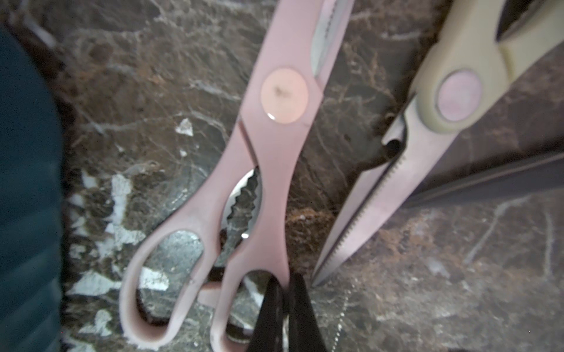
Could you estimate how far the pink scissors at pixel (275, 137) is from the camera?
roughly 7.1 centimetres
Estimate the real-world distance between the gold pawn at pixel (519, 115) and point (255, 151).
I can't spot any gold pawn.
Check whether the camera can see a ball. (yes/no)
no
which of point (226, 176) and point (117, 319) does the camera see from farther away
point (117, 319)
